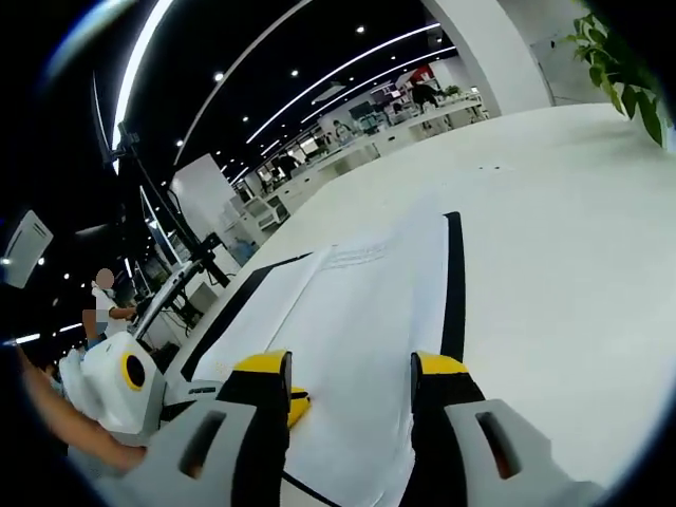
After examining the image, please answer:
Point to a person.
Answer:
(107,301)

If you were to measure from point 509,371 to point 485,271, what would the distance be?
0.313 ft

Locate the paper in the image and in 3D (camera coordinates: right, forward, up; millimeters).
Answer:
(359, 306), at (13, 213, -47)

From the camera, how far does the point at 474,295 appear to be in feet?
0.522

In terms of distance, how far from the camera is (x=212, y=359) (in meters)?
0.288

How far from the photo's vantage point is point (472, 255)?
0.194 meters

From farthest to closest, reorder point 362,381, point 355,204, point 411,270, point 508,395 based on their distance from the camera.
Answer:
point 355,204
point 411,270
point 362,381
point 508,395

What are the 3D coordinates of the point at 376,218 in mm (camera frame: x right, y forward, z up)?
(53, 391, 72)

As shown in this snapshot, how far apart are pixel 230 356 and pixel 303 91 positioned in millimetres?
5650

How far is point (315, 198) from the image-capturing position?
899 millimetres

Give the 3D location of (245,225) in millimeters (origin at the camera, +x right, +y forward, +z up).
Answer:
(-1611, 3280, 526)

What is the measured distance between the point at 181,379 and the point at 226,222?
13.888 ft

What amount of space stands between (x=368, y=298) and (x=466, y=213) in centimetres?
16.7

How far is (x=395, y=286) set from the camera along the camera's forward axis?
210mm

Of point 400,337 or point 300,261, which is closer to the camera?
point 400,337

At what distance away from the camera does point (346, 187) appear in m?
0.743

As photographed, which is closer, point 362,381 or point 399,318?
point 362,381

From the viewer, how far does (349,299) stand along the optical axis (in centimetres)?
23.2

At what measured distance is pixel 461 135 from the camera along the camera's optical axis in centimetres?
59.0
